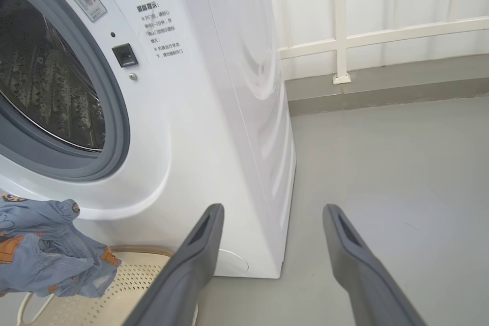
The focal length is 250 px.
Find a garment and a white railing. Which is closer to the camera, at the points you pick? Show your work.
Garment: at (49, 261), depth: about 30.4 cm
White railing: at (406, 31), depth: about 88.7 cm
Compare the depths: 30.4 < 88.7
Closer: garment
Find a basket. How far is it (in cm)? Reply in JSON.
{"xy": [74, 325], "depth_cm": 47.8}
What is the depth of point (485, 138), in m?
0.70
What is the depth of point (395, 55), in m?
1.02
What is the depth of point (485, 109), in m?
0.81
